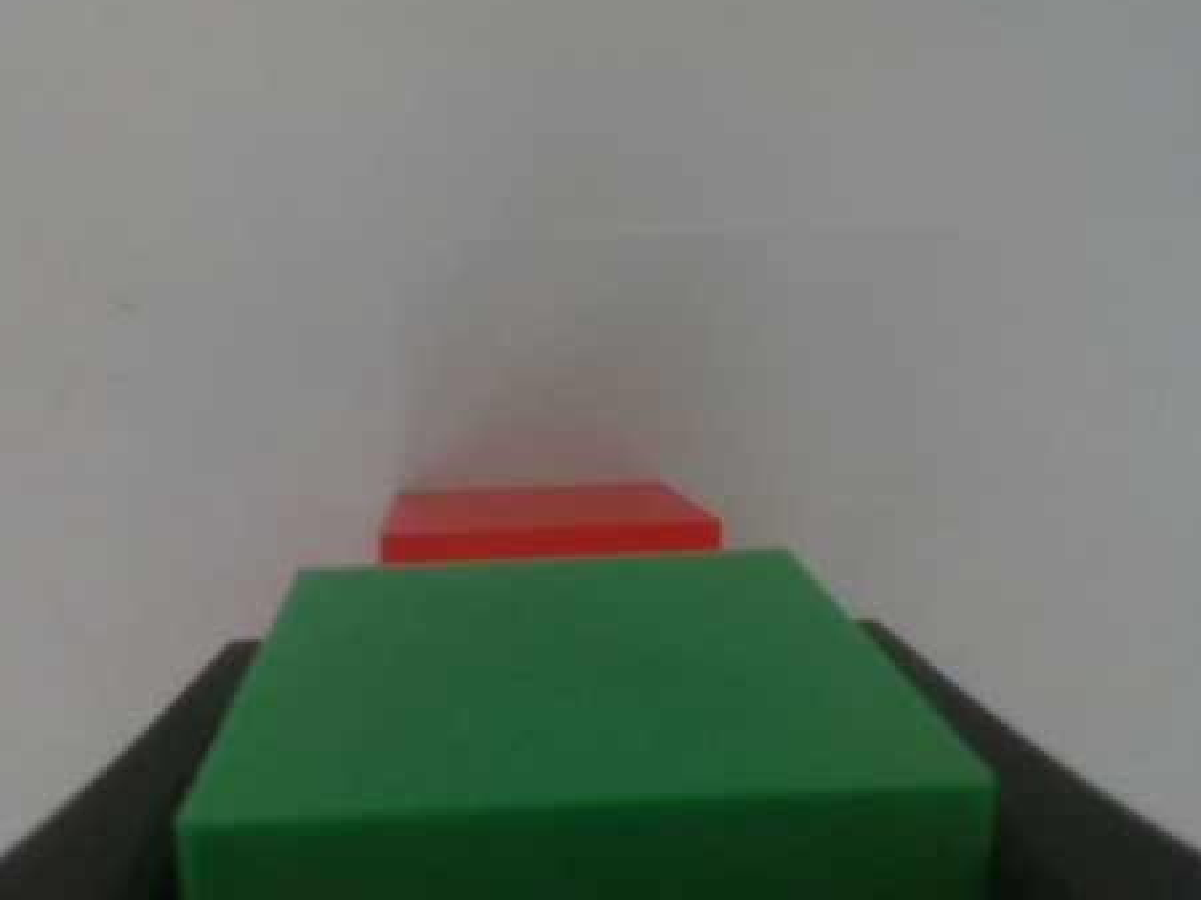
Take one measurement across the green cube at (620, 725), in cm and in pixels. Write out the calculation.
Actual size ≈ 5.5 cm
Edges: (225, 725), (944, 725)
Size in pixels = 944 - 225 = 719 px
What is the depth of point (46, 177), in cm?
21.1
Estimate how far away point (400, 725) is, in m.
0.102
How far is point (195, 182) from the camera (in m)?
0.213
